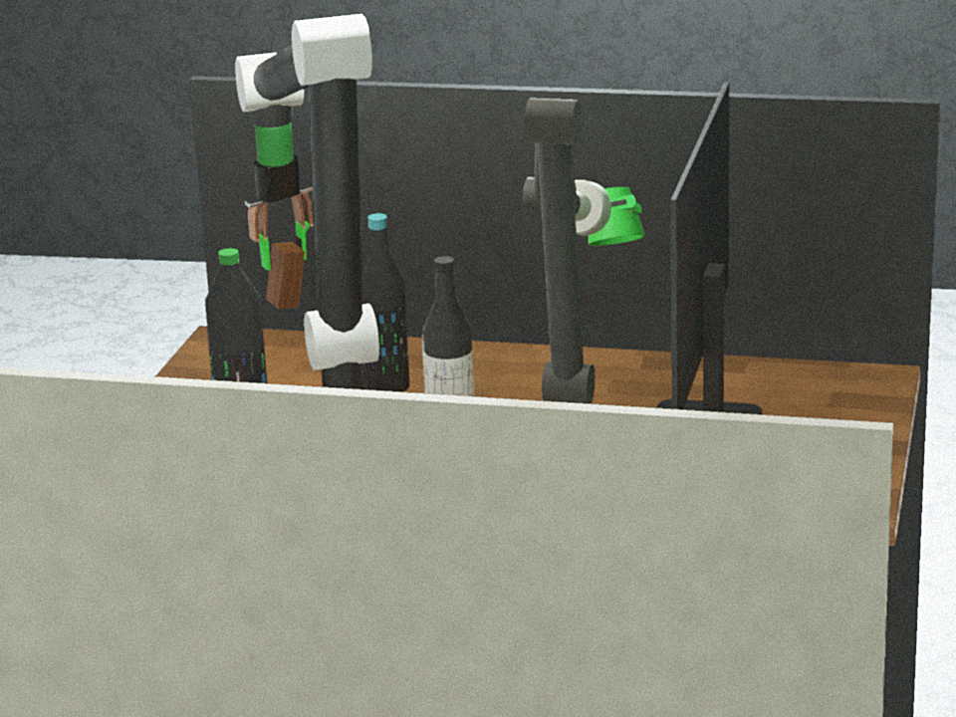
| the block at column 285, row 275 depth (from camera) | 13.4 feet |
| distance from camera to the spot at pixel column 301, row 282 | 13.5 feet |
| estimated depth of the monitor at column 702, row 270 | 11.7 feet |
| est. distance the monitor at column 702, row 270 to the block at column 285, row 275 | 2.8 feet |
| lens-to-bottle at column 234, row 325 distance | 12.0 feet |
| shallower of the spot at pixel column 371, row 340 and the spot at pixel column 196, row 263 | The spot at pixel column 371, row 340 |
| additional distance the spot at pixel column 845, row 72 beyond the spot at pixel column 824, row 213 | 8.4 feet |
